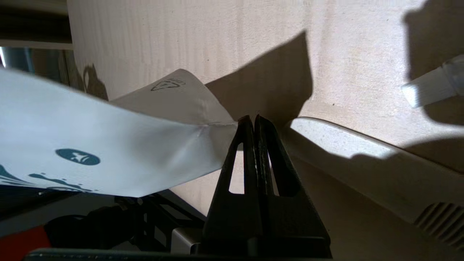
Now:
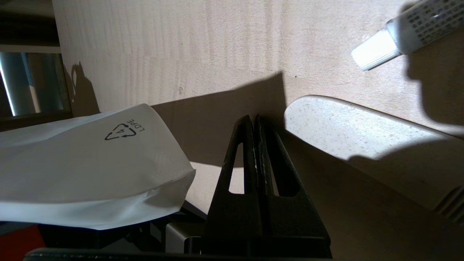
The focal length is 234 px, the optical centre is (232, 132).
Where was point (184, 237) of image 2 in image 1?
[190, 243]
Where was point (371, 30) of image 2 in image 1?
[421, 66]
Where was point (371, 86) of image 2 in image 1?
[417, 122]
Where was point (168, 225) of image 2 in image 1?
[174, 230]
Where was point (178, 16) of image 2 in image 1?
[205, 31]
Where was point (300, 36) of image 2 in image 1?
[341, 64]
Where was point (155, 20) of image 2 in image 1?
[179, 33]
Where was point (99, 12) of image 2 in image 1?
[118, 20]
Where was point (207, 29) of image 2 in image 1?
[237, 47]
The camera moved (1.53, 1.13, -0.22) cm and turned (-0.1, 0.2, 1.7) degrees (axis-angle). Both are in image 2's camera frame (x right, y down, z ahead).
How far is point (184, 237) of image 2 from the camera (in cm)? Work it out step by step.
Match in image 1: (190, 243)
Lens distortion: small
Corrected for the turn = (190, 243) rotated by (0.1, -0.2, -1.7) degrees = (192, 244)
Parallax in x = 192 − 184 = 8 px, too small to triangulate
Depth by eye ≈ 39.8 cm
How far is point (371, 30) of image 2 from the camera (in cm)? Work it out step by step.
Match in image 1: (421, 66)
Lens distortion: small
Corrected for the turn = (421, 66) rotated by (0.1, -0.2, -1.7) degrees = (418, 60)
Parallax in x = 418 − 371 = 47 px
Pixels from centre = 418 − 232 = 186 px
Depth = (focal length × move right − pixels from centre × move ahead) / parallax = (234 × 1.53 − 186 × (-0.22)) / 47 = (358.02 − (-40.92)) / 47 = 398.94 / 47 = 8.5 cm
